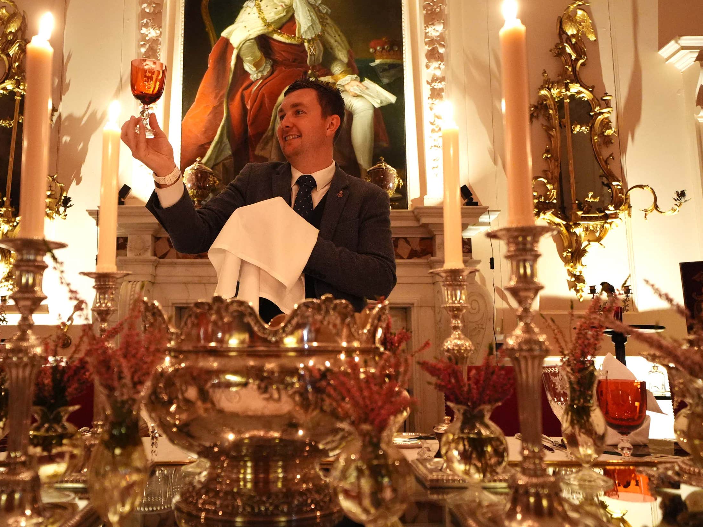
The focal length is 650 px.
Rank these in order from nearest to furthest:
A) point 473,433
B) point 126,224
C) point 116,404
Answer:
point 116,404 → point 473,433 → point 126,224

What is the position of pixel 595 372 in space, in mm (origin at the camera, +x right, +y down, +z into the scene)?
(394, 176, 1089)

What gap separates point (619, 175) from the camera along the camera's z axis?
4344mm

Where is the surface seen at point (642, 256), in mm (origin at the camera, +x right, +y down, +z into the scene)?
(1851, -48, 4301)

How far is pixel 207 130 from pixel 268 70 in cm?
57

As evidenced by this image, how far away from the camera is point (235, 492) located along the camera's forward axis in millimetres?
797

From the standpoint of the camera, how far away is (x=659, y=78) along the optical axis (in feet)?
14.7

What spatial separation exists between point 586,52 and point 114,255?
4.10 meters

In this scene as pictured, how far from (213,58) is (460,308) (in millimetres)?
3594

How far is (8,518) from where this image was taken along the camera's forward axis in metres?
0.67

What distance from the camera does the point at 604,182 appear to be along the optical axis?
4.27 m

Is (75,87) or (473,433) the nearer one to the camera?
(473,433)

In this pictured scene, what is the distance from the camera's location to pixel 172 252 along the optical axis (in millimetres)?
3990

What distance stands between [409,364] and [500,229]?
212mm

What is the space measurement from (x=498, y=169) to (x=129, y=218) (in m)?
2.39

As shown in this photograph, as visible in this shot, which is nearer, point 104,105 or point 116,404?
point 116,404

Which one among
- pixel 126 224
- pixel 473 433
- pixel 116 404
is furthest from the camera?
pixel 126 224

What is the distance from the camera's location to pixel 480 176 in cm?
436

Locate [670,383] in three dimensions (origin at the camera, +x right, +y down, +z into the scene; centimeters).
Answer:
(69, 26, 148)

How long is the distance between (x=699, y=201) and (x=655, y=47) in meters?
1.09

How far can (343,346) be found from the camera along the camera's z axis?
0.77m

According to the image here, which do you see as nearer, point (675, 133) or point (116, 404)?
point (116, 404)

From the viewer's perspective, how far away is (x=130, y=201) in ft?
13.0
